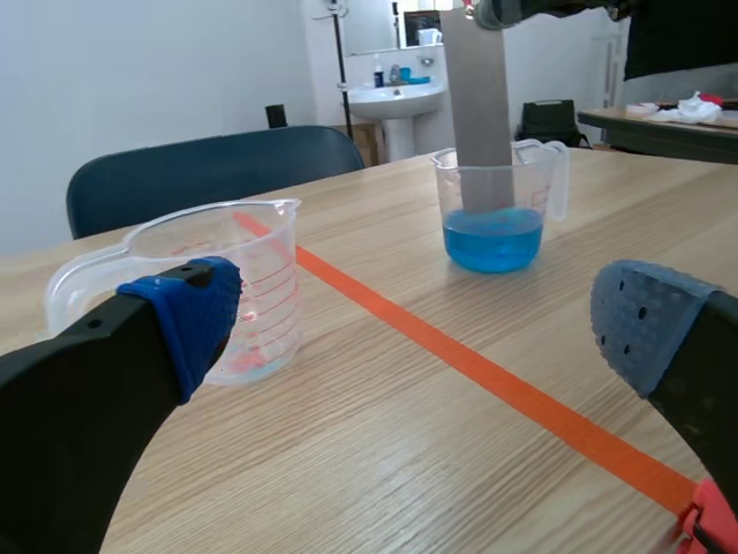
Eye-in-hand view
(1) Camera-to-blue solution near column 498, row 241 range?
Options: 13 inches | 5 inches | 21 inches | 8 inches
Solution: 13 inches
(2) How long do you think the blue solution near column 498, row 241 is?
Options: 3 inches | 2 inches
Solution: 3 inches
